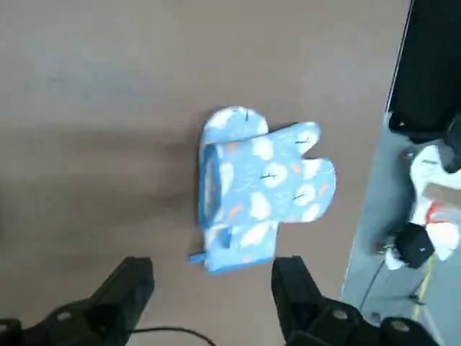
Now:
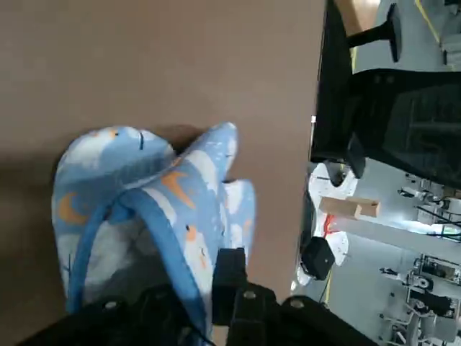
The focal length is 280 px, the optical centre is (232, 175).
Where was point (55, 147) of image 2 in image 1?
[203, 118]
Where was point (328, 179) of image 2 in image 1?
[438, 163]
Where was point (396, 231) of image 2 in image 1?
out of view
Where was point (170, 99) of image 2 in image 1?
[266, 90]
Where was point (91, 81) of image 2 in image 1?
[223, 82]
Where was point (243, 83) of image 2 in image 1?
[321, 76]
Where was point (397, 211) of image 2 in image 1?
out of view
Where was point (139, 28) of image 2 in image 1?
[250, 47]
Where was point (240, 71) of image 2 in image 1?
[319, 67]
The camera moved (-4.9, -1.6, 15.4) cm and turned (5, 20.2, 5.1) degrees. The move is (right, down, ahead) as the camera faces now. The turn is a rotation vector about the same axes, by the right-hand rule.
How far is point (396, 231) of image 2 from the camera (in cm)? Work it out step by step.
In image 1: out of view, so can't triangulate
Depth: about 178.7 cm
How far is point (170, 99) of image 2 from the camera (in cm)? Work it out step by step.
In image 1: (266, 90)
Lens distortion: small
Without the rotation = (266, 90) rotated by (-5, -20.2, -5.1) degrees = (160, 116)
Shift in y = 116 - 99 = 17 px
Pixels from centre = 116 - 175 = -59 px
Depth = (focal length * move down - pixels from centre * move ahead) / shift = (280 * (-1.6) - (-59) * 15.4) / 17 = (-448 - (-908.6)) / 17 = 460.6 / 17 = 27.1 cm
